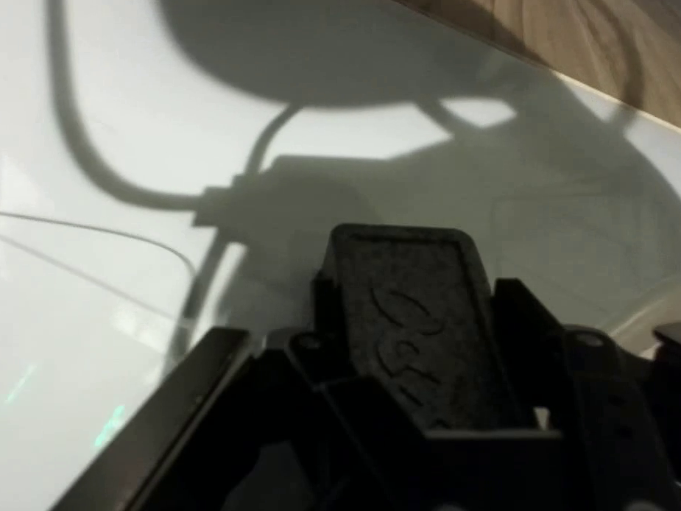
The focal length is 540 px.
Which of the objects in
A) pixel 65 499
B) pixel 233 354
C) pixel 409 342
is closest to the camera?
pixel 65 499

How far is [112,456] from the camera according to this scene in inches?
3.40

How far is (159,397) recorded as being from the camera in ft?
0.330

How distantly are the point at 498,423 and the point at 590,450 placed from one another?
0.187 ft

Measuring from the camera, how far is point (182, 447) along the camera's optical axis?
0.292 ft

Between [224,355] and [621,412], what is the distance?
76 millimetres

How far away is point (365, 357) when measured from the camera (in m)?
0.151

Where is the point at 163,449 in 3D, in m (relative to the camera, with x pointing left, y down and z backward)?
(0.029, 0.032, -0.088)

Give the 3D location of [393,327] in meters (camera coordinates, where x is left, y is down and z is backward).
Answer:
(-0.015, 0.021, -0.157)

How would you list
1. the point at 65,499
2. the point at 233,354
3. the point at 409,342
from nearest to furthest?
the point at 65,499
the point at 233,354
the point at 409,342

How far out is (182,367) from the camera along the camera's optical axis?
0.110m

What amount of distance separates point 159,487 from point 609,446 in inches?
2.76

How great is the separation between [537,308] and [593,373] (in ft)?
0.120

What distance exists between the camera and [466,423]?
0.461 ft

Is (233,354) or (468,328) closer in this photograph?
(233,354)

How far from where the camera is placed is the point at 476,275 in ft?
0.559

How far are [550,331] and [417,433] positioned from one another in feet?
0.197

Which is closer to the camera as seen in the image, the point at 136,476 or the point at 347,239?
the point at 136,476

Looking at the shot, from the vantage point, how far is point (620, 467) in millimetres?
81

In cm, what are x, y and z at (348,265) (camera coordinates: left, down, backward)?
(-0.2, 0.3, -16.8)

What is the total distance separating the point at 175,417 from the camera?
95 millimetres
